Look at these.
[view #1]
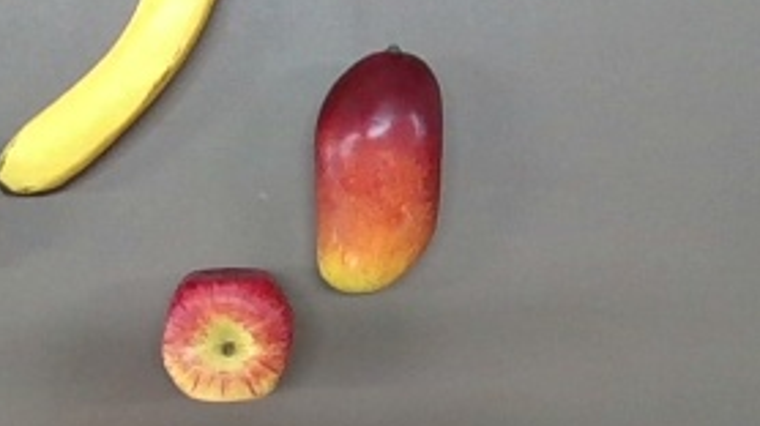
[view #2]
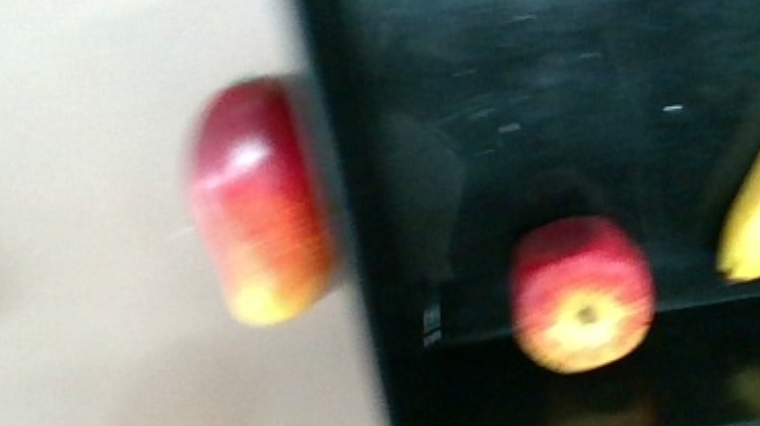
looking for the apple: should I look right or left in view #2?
Right.

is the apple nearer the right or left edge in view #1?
Left.

